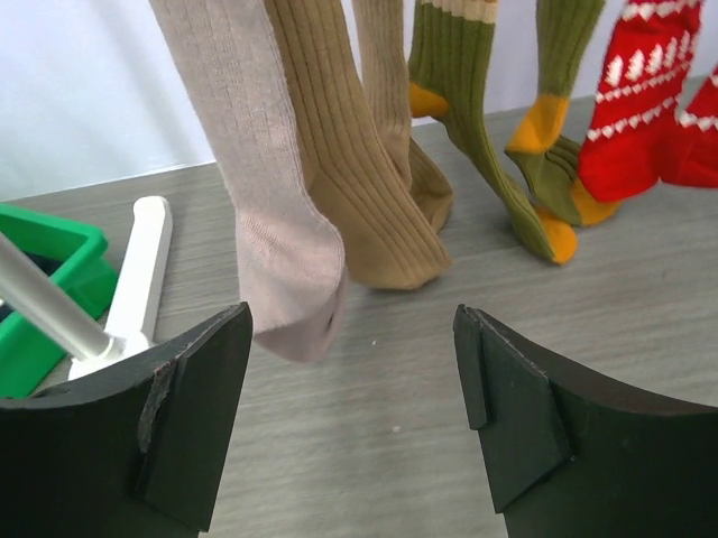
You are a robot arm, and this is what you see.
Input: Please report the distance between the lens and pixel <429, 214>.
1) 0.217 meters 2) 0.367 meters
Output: 2)
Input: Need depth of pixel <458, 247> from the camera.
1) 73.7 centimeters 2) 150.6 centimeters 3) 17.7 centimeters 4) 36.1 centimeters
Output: 4)
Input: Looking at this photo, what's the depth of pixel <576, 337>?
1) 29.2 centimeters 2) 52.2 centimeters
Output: 1)
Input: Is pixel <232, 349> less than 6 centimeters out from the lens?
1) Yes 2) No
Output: 2)
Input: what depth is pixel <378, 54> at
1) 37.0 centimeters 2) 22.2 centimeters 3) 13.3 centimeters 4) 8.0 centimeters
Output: 2)
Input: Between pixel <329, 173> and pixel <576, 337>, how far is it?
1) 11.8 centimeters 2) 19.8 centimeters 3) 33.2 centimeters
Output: 2)
